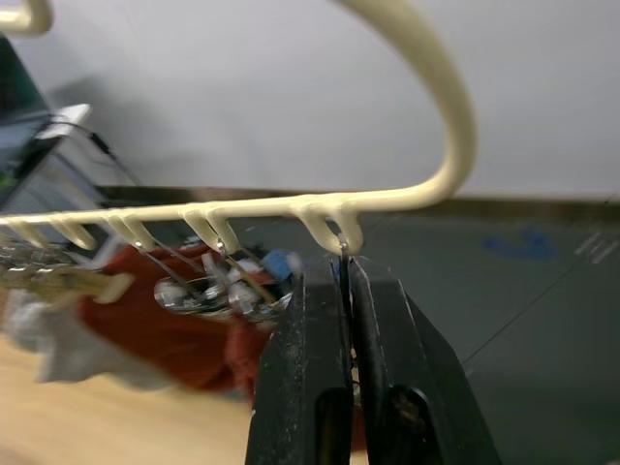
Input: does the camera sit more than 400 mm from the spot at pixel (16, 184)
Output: Yep.
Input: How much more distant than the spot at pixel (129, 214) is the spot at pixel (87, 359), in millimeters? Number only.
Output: 108
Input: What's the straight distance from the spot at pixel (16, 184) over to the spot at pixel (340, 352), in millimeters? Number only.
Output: 1103
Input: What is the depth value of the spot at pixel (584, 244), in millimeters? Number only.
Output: 932
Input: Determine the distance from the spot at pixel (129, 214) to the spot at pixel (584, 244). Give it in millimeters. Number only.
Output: 1092
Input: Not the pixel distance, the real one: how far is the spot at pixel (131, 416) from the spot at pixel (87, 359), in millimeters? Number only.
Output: 157
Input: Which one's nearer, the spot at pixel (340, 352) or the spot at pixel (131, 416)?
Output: spot at pixel (340, 352)
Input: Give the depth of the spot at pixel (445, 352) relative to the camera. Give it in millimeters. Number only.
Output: 65
